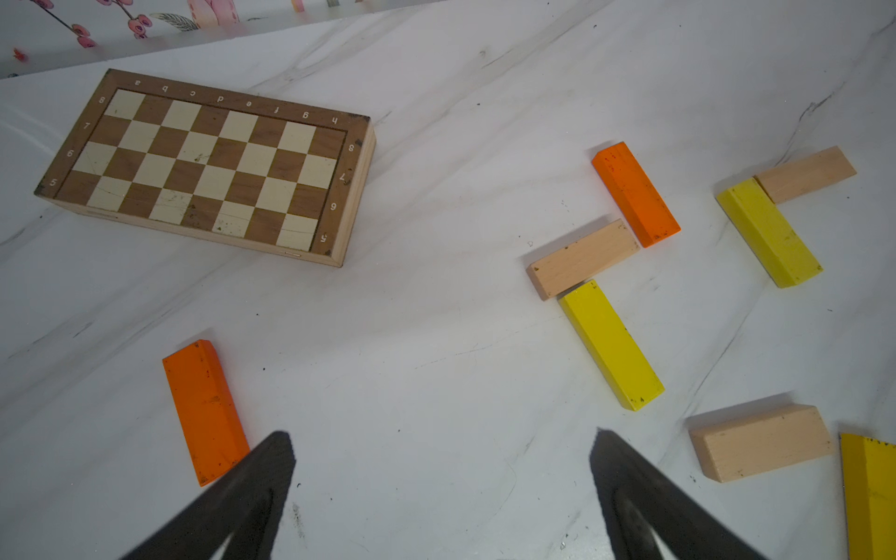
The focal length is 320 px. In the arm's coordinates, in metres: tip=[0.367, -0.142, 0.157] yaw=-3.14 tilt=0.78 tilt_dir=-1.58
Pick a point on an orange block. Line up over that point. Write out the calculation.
Orange block: pixel (203, 401)
Spot straight below the gripper: (441, 409)
Gap right in the image ≈ -0.166 m
Gap up in the image ≈ 0.005 m
Image right, in the arm's axes = (cos(yaw), sin(yaw)) = (cos(-3.14), sin(-3.14)) = (-1.000, -0.002)
Image up, in the arm's axes = (-sin(yaw), cos(yaw)) = (0.002, -1.000)
Move = gap right × image right + gap up × image up = -0.166 × (-1.000, -0.002) + 0.005 × (0.002, -1.000) = (0.166, -0.005) m
Target = tip + move = (0.367, -0.142) + (0.166, -0.005) = (0.533, -0.147) m
Distance to move = √(0.166² + (-0.005)²) = 0.166 m
Lined up already (within 0.02 m)? 0.166 ≥ 0.02, so no
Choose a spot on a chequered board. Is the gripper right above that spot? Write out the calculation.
Chequered board: pixel (216, 170)
Spot straight below the gripper: (441, 409)
Gap right in the image ≈ -0.181 m
Gap up in the image ≈ 0.168 m
Image right, in the arm's axes = (cos(yaw), sin(yaw)) = (cos(-3.14), sin(-3.14)) = (-1.000, -0.002)
Image up, in the arm's axes = (-sin(yaw), cos(yaw)) = (0.002, -1.000)
Move = gap right × image right + gap up × image up = -0.181 × (-1.000, -0.002) + 0.168 × (0.002, -1.000) = (0.181, -0.168) m
Target = tip + move = (0.367, -0.142) + (0.181, -0.168) = (0.548, -0.310) m
Distance to move = √(0.181² + (-0.168)²) = 0.247 m
Lined up (within 0.02 m)? 0.247 ≥ 0.02, so no
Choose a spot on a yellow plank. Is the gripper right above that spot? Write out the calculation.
Yellow plank: pixel (633, 380)
Spot straight below the gripper: (441, 409)
Gap right in the image ≈ 0.139 m
Gap up in the image ≈ 0.019 m
Image right, in the arm's axes = (cos(yaw), sin(yaw)) = (cos(-3.14), sin(-3.14)) = (-1.000, -0.002)
Image up, in the arm's axes = (-sin(yaw), cos(yaw)) = (0.002, -1.000)
Move = gap right × image right + gap up × image up = 0.139 × (-1.000, -0.002) + 0.019 × (0.002, -1.000) = (-0.139, -0.019) m
Target = tip + move = (0.367, -0.142) + (-0.139, -0.019) = (0.228, -0.161) m
Distance to move = √((-0.139)² + (-0.019)²) = 0.140 m
Lined up (within 0.02 m)? 0.140 ≥ 0.02, so no
